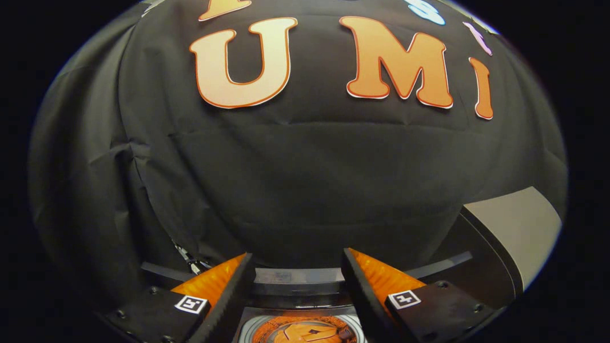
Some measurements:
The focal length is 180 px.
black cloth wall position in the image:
(292, 181)
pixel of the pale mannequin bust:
pale mannequin bust not found
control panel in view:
false
